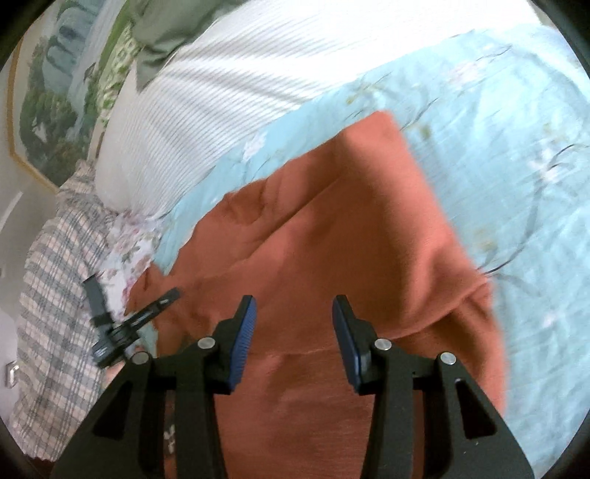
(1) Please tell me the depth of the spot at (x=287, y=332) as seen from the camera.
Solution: 0.192 m
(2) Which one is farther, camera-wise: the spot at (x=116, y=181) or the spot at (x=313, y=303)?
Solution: the spot at (x=116, y=181)
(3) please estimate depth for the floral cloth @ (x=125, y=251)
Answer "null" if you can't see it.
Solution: 0.624 m
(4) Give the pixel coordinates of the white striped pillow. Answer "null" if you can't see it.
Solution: (x=229, y=96)
